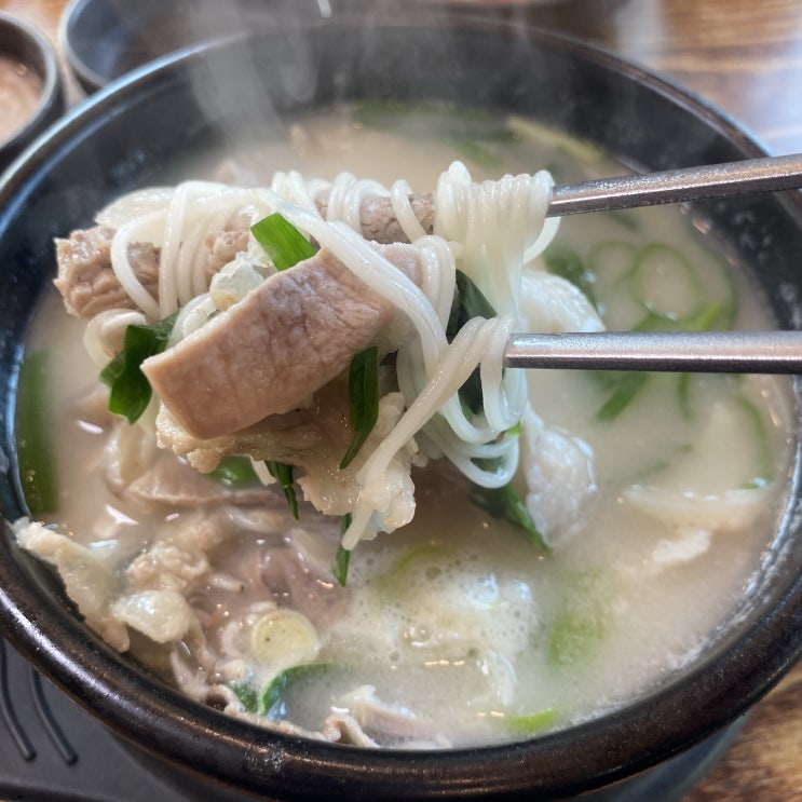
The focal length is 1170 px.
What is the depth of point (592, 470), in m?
0.260
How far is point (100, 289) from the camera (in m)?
0.220
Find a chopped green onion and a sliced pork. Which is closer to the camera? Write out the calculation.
Chopped green onion: at (36, 435), depth ≈ 25.8 cm
Sliced pork: at (274, 345), depth ≈ 19.2 cm
Comparison: 19.2 < 25.8
Answer: sliced pork
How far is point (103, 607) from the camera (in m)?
0.225
